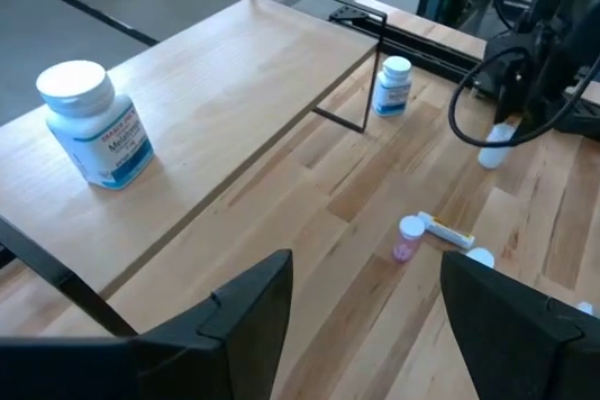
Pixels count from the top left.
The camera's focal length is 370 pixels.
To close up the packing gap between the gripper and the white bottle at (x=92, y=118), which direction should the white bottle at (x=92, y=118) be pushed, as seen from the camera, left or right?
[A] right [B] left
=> [A]
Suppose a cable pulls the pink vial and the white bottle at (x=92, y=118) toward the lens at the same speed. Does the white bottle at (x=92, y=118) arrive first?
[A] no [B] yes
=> [B]
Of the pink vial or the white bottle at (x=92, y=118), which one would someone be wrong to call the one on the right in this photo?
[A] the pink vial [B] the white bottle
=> [B]
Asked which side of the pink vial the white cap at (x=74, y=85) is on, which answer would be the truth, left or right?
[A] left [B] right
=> [A]
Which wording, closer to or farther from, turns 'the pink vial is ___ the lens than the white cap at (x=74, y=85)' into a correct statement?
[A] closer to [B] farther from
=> [B]
